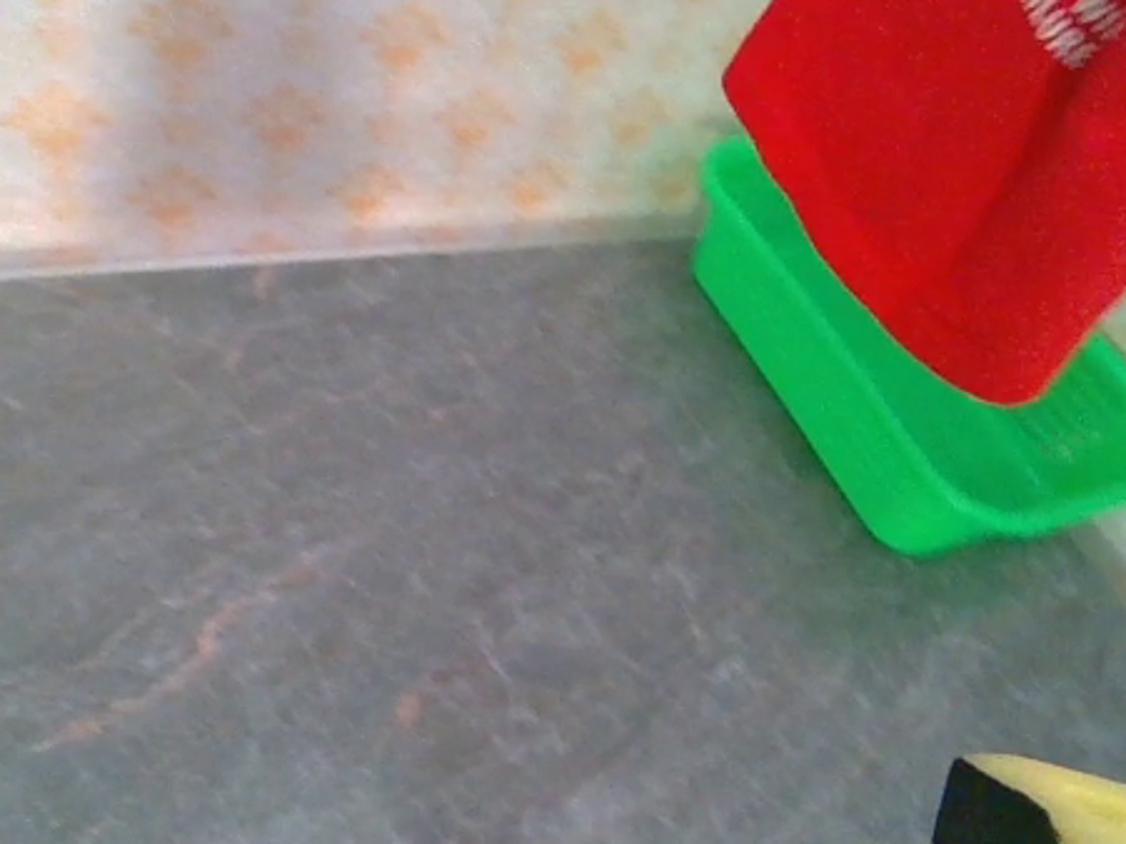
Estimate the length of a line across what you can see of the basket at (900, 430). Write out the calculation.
Physical span ~ 34.2 cm
Edge pixels: (692, 271), (1115, 508)
Span in the image = sqrt((1115 - 692)**2 + (508 - 271)**2) = 485 px
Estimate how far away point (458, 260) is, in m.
0.760
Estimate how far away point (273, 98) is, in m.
0.635
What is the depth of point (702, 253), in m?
0.787
